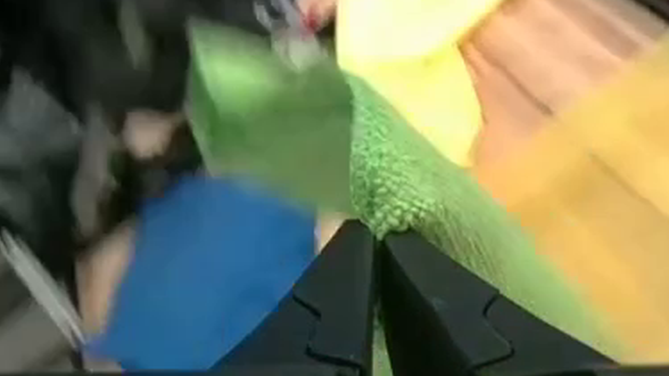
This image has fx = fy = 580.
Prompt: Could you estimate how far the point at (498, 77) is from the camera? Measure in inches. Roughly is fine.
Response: Approx. 24 in.

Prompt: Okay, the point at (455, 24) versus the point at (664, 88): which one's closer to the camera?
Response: The point at (664, 88).

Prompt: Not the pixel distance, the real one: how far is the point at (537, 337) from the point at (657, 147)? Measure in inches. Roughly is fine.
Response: Approx. 20 in.

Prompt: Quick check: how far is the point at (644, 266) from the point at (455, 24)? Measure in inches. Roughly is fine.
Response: Approx. 13 in.

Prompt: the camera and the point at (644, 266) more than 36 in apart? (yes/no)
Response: No.

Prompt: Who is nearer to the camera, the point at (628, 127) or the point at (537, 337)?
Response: The point at (537, 337).

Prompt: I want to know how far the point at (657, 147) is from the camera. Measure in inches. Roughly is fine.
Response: Approx. 19 in.

